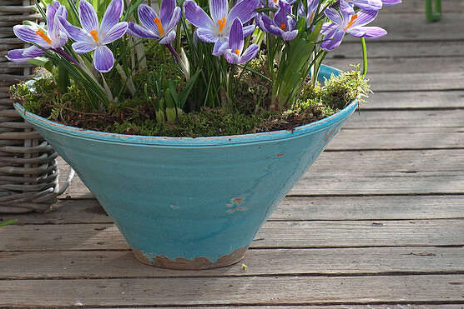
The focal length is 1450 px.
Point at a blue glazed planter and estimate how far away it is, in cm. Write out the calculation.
Pixel: (189, 184)
Edges: (88, 187), (308, 168)
Size in the image = √((308 - 88)² + (187 - 168)²) = 221 px
Physical size ≈ 22.7 cm
Depth = focal length · physical size / size in the image = 1450 · 22.7 / 221 = 148.9 cm
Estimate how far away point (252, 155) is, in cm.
145.3
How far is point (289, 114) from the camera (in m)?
1.48
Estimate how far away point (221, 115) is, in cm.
147.1
